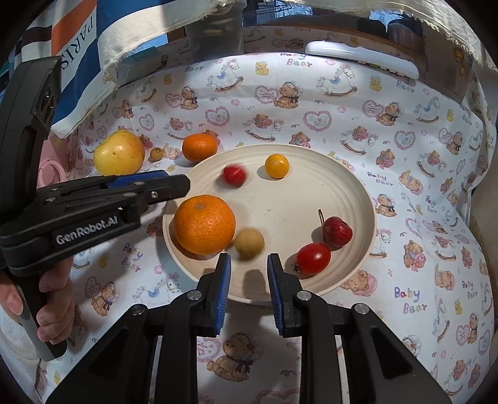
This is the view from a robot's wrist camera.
The blurred tan fruit located at (249, 244) is approximately 2.4 centimetres in width.
Between the plate located at (357, 193) and the big orange located at (204, 224), the lens is nearest to the big orange.
